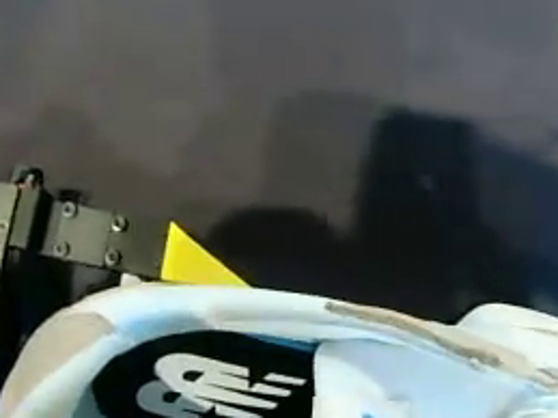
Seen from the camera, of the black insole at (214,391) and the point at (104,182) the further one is the point at (104,182).
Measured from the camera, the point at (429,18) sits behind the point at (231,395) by 2.8 inches.
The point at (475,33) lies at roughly 9.1 inches from the camera.
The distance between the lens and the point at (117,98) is 8.2 inches.
